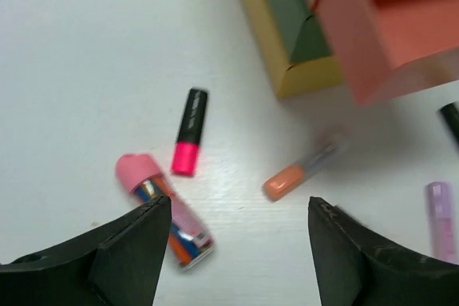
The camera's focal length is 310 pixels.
Query: In this picture, the pink marker near (439,191) is left of the gripper or right?
Result: right
Query: In this picture, the pink cap near (133,168) is left of the gripper or right?
Result: left
Query: Give the along-axis distance from the fingertip plane to the pink cap near (133,168).
Result: 0.117 metres
Query: Please estimate how far the pink marker near (439,191) lies ahead of the gripper tips along its pointing axis.
Result: 0.133 metres
